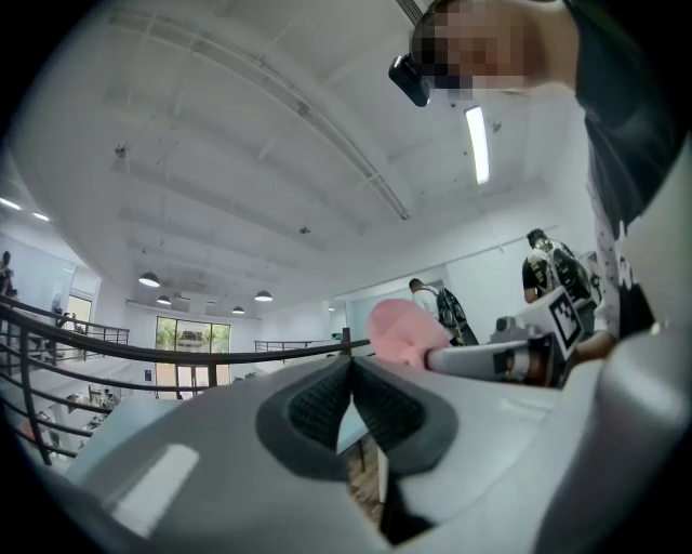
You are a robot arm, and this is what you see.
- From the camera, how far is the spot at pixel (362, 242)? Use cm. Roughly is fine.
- Around 447 cm.
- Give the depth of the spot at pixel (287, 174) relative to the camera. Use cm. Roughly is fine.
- Around 258 cm.
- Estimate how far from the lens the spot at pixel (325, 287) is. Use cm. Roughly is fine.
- Around 514 cm.
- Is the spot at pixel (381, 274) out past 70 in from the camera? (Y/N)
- Y.
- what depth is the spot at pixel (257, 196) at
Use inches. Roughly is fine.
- Around 116 in.
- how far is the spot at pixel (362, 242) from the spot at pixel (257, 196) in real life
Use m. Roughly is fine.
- Around 2.84 m.
